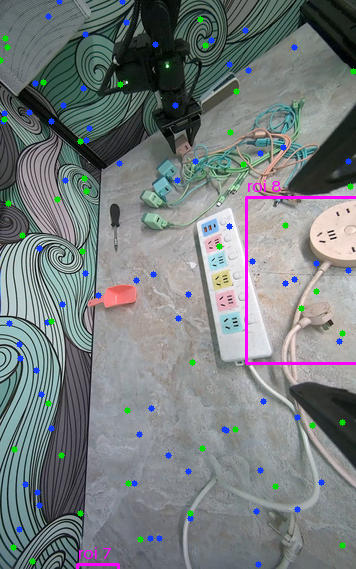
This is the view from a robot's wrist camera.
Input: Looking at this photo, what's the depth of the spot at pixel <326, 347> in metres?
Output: 0.300 meters.
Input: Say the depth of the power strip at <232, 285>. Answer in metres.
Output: 0.366 meters.
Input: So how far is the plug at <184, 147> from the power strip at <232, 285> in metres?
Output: 0.437 meters.
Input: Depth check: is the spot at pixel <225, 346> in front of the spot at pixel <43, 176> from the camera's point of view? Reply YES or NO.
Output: YES.
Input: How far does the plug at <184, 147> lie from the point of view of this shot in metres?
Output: 0.552 meters.
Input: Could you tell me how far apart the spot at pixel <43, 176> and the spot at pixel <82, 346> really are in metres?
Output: 0.535 meters.
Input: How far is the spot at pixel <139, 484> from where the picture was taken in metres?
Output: 0.374 meters.
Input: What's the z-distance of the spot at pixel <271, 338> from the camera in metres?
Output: 0.339 meters.
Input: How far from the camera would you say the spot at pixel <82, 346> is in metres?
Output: 0.549 meters.
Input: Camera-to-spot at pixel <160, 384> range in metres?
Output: 0.413 meters.
